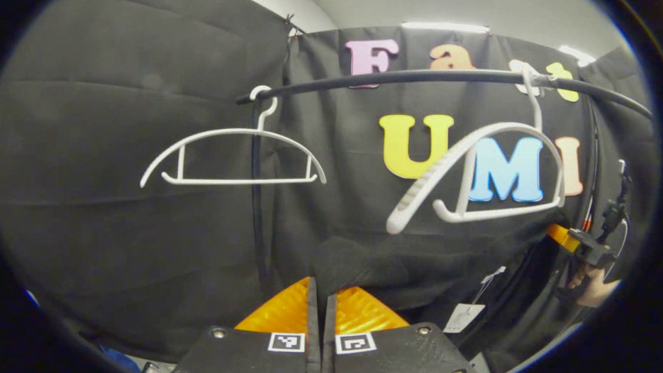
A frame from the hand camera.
Question: How far is it from the black rail @ (432,76) over to the surface at (211,186)?
[A] 84.1 centimetres
[B] 55.5 centimetres
Answer: A

Question: At what distance from the camera does the surface at (211,186) appear?
[A] 40.1 centimetres
[B] 160.1 centimetres
[C] 320.0 centimetres
[D] 80.1 centimetres
Answer: D

Question: Check whether the distance from the camera to the black rail @ (432,76) is below 10 centimetres.
[A] No
[B] Yes
Answer: A

Question: What's the straight distance from the surface at (129,130) over to the surface at (271,263)?
[A] 99.0 centimetres
[B] 173.8 centimetres
Answer: A

Question: Along the viewing direction, how far away is the surface at (188,174)?
[A] 70.6 centimetres
[B] 151.6 centimetres
[C] 32.8 centimetres
Answer: A

